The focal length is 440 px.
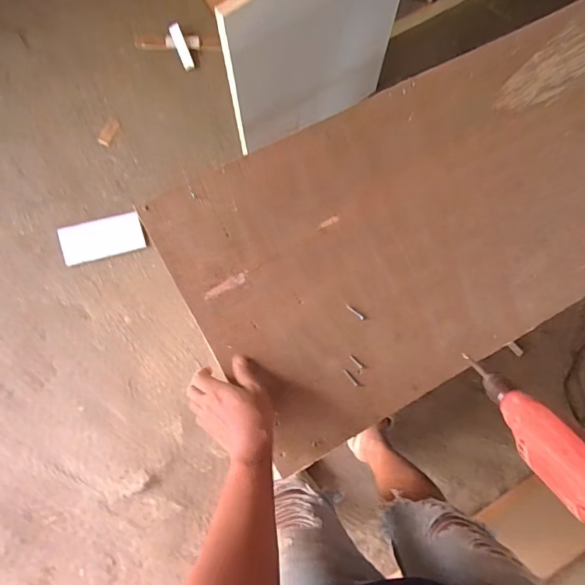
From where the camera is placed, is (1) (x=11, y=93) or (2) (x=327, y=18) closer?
(2) (x=327, y=18)

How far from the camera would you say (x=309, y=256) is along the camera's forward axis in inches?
27.20

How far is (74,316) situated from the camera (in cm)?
119.8

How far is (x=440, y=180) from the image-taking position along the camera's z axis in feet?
2.401

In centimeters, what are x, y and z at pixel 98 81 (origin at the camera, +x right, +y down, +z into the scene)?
(-56.5, -61.2, 126.8)

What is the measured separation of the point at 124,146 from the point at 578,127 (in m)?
1.115

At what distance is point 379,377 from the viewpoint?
71.5 centimetres

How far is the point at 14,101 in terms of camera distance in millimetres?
1220

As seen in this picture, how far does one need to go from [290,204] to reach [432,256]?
0.250 meters

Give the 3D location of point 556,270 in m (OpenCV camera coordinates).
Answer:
(0.469, -0.038, 0.775)

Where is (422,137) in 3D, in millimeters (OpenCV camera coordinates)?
(219, -261, 734)

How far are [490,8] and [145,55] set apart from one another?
1.132 metres

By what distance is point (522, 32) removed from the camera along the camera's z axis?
788 mm

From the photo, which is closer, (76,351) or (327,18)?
(327,18)

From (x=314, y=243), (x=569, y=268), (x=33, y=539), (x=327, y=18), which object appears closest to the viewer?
(x=314, y=243)

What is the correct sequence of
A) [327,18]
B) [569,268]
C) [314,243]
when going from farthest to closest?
[327,18] > [569,268] > [314,243]

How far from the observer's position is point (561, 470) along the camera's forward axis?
38.9 cm

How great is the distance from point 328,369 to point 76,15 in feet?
4.245

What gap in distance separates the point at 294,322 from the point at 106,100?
39.35 inches

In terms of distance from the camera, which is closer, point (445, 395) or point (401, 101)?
point (401, 101)

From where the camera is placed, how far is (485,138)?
2.473ft

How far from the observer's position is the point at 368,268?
70.1cm

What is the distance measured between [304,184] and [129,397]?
82.8 centimetres
